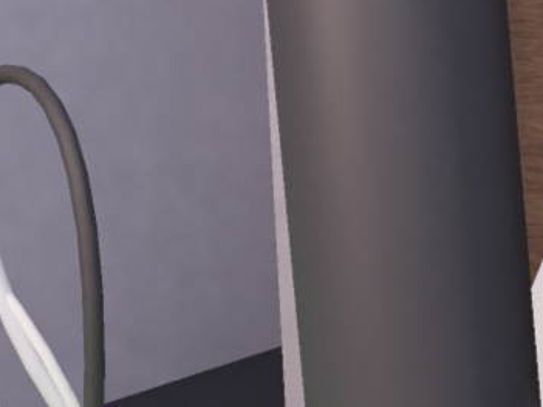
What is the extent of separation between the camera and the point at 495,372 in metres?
0.438

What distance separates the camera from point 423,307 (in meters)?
0.430

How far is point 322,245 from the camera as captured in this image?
0.442 m

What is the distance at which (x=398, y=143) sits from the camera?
0.428m

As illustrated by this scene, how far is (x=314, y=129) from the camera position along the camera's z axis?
0.439m

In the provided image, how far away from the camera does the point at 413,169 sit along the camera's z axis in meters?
0.428

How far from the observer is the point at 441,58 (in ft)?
1.405
